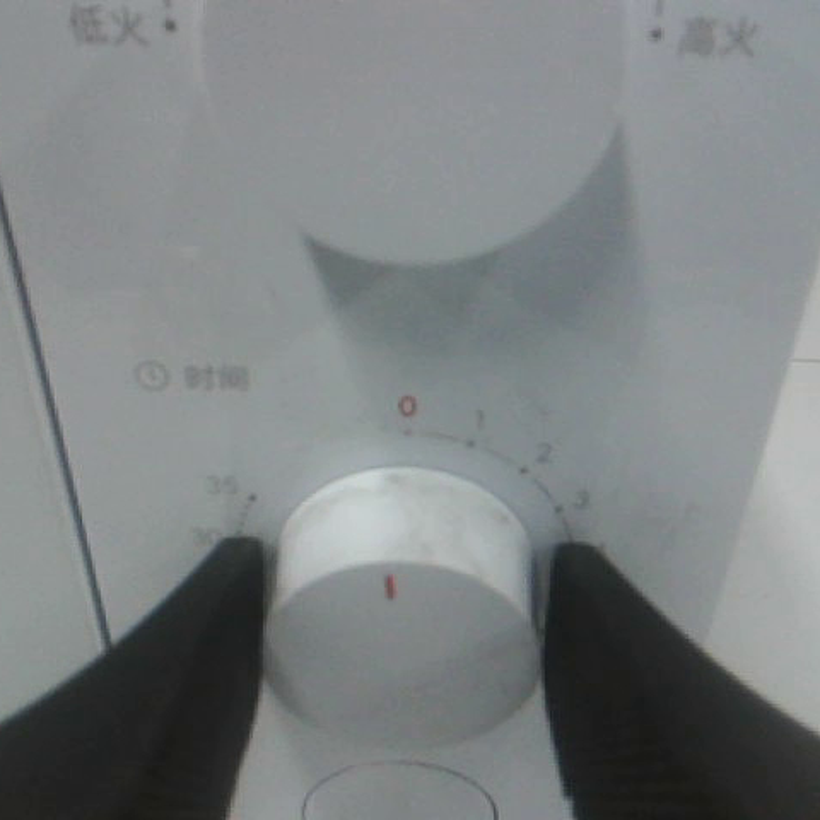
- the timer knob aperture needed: 3.3 centimeters
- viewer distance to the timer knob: 10.4 centimeters
